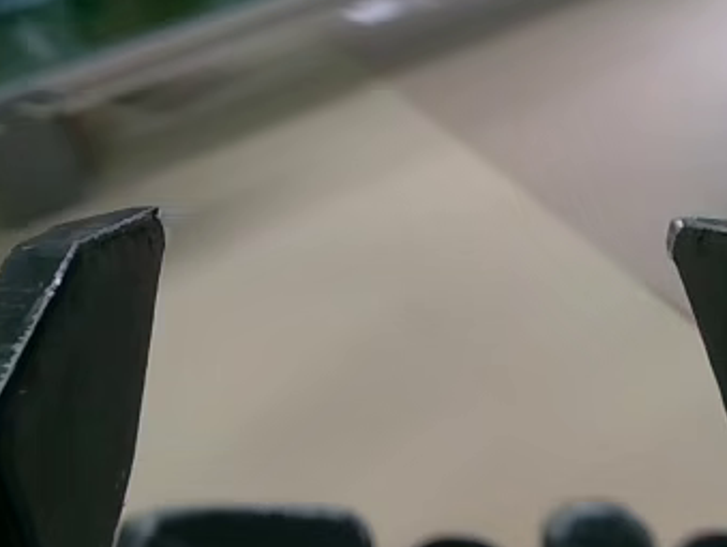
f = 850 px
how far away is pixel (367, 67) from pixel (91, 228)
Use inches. 16.6 inches
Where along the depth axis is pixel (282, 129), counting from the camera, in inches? 17.5 inches
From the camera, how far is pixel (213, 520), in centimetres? 5.3 centimetres
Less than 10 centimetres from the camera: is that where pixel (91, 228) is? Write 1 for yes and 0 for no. 1
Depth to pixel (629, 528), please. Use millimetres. 52 millimetres
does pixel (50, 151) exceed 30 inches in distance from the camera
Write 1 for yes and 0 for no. 0
